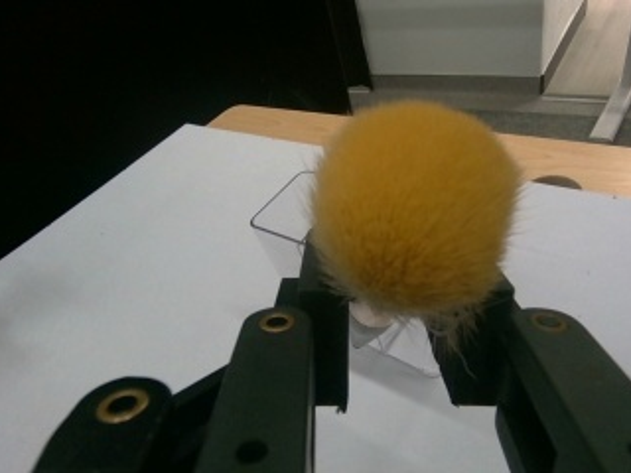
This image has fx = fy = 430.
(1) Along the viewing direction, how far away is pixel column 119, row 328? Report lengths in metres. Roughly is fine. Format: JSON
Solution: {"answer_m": 0.40}
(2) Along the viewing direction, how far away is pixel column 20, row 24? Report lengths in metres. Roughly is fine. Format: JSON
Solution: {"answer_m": 0.85}
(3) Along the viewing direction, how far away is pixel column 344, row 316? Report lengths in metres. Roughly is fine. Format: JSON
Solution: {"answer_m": 0.08}
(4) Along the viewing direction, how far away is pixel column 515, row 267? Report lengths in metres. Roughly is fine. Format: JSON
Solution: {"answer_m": 0.32}
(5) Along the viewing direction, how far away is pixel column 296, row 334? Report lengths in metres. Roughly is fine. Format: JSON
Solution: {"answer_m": 0.07}
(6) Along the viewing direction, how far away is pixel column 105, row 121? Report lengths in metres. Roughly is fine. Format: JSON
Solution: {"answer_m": 1.02}
